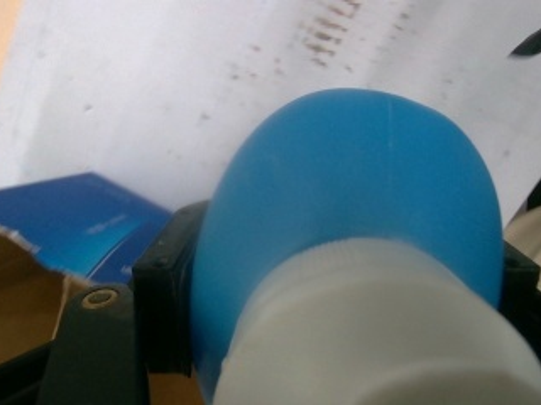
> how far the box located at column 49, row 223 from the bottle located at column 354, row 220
The actual distance between the box located at column 49, row 223 and the bottle located at column 354, row 220 is close to 25 cm.
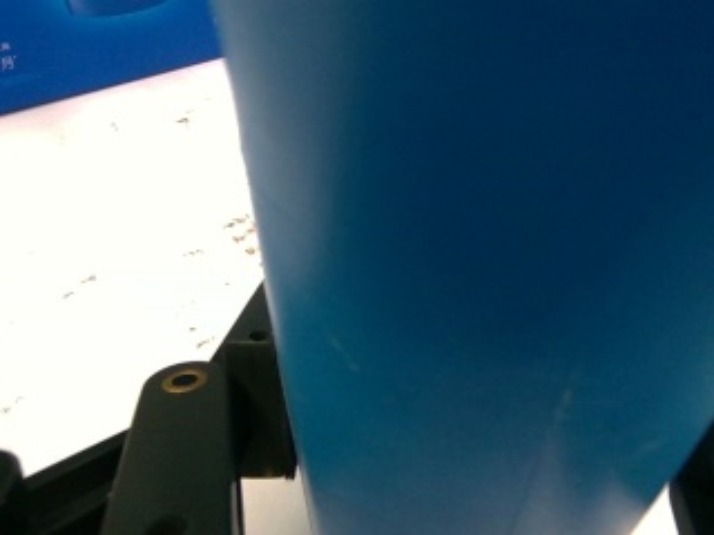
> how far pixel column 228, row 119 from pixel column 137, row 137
The actual distance between pixel column 228, row 119 and pixel column 137, row 137 is close to 6 cm.
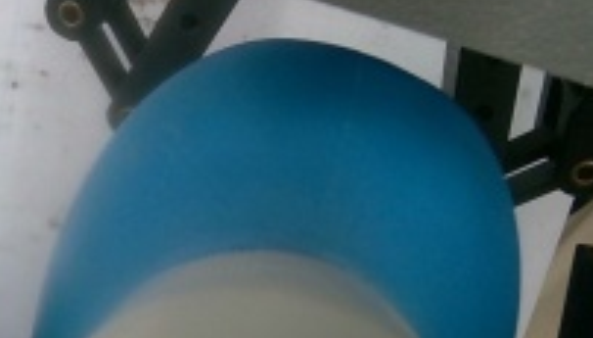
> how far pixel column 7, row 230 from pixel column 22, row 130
The actual distance between pixel column 7, row 230 and pixel column 22, row 130 is close to 6 cm.
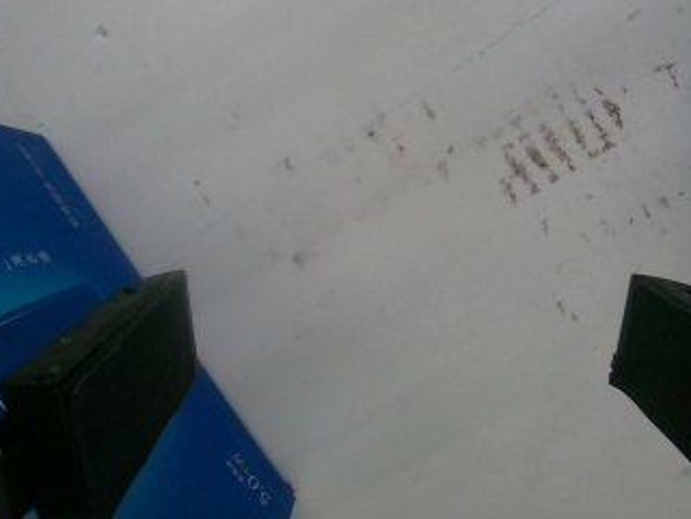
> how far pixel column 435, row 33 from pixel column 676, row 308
The actual distance between pixel column 435, row 33 and pixel column 676, row 308 is close to 20 cm.
